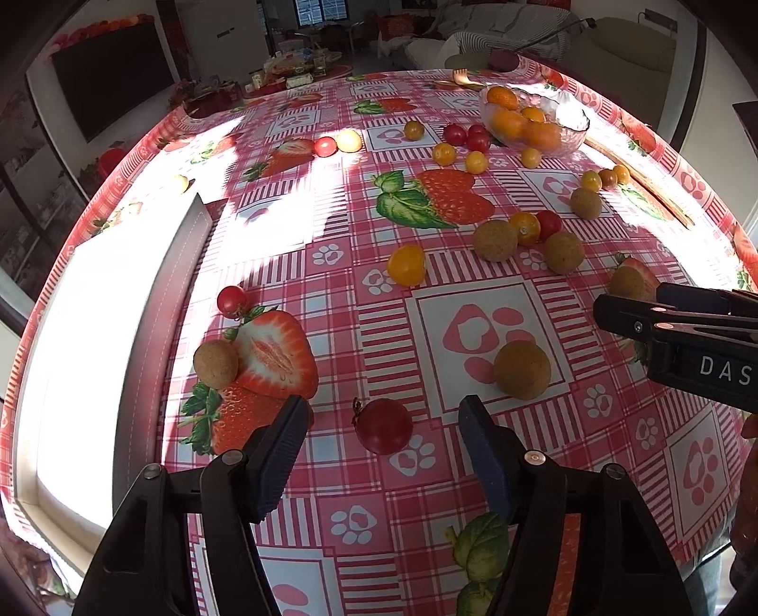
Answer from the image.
Suppose a sheet of paper hides the photo's left half. Would most of the bowl at pixel (564,140) be hidden?
Answer:
No
Would the bowl at pixel (564,140) be cut away before the middle if you cropped the photo bit by bit from its right side?
Answer:
Yes
